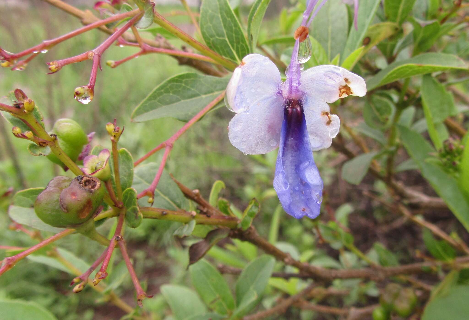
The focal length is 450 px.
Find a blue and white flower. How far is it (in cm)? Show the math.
Location: (289, 121)
Opposite edges: (296, 41), (302, 215)
Apparent span = sqrt((302 - 296)**2 + (215 - 41)**2) = 174 px
True span ~ 2.4 cm
Depth = focal length * true span / apparent span = 450 * 2.4 / 174 = 6.2 cm
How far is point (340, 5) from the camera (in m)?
0.086
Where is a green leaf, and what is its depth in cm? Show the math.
Location: (179, 97)
Opposite edges: (131, 116), (228, 80)
Apparent span = sqrt((228 - 131)**2 + (116 - 80)**2) = 103 px
True span ~ 1.8 cm
Depth = focal length * true span / apparent span = 450 * 1.8 / 103 = 7.9 cm
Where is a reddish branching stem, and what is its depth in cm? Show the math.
Location: (169, 147)
Opposite edges: (137, 197), (223, 91)
Apparent span = sqrt((223 - 137)**2 + (197 - 91)**2) = 136 px
True span ~ 2.2 cm
Depth = focal length * true span / apparent span = 450 * 2.2 / 136 = 7.3 cm
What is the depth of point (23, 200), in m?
0.073
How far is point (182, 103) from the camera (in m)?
0.078
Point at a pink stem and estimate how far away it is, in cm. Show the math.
Location: (182, 128)
Opposite edges: (133, 166), (223, 95)
Apparent span = sqrt((223 - 133)**2 + (166 - 95)**2) = 115 px
True span ~ 1.8 cm
Depth = focal length * true span / apparent span = 450 * 1.8 / 115 = 7.0 cm
